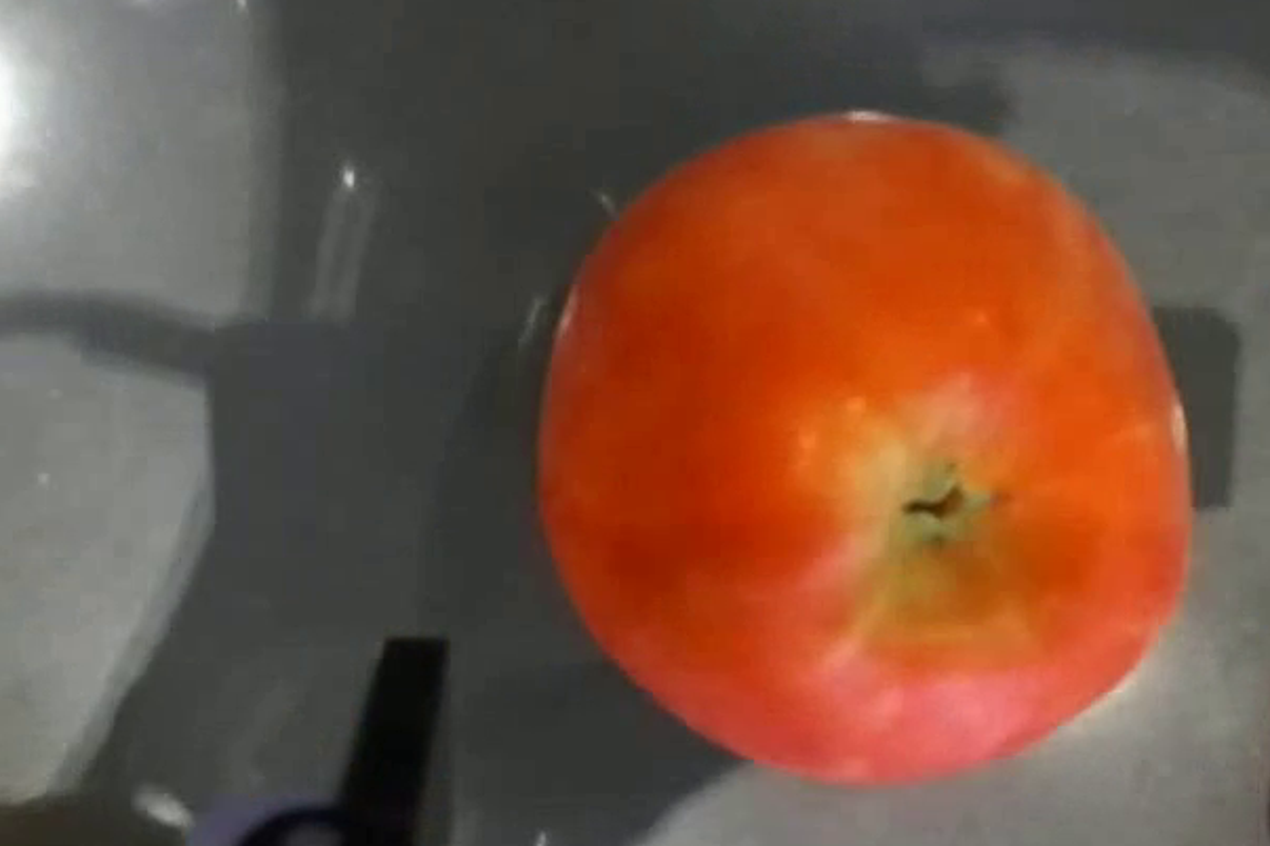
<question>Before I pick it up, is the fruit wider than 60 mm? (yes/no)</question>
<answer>yes</answer>
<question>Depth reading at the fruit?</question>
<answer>166 mm</answer>
